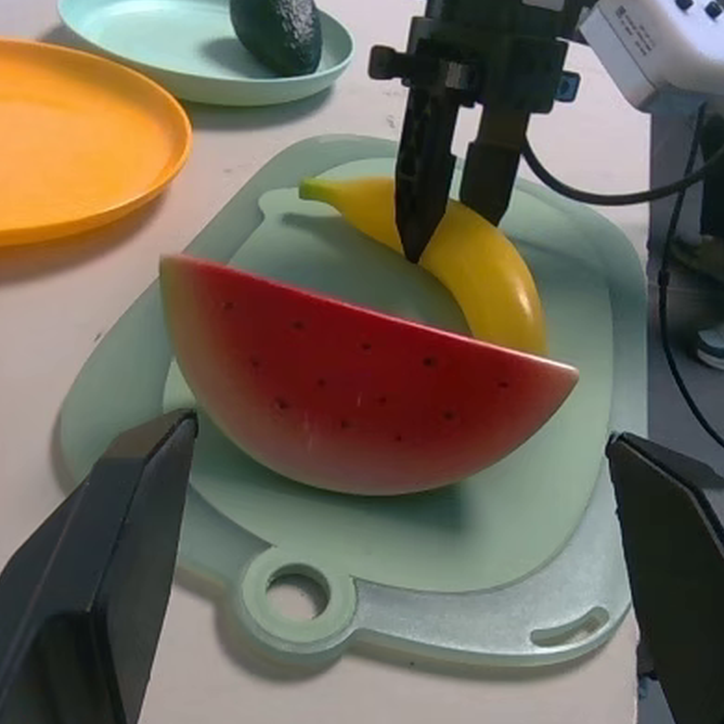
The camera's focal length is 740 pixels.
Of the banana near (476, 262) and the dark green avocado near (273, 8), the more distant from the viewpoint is the dark green avocado.
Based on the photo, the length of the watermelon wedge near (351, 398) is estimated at 107 mm.
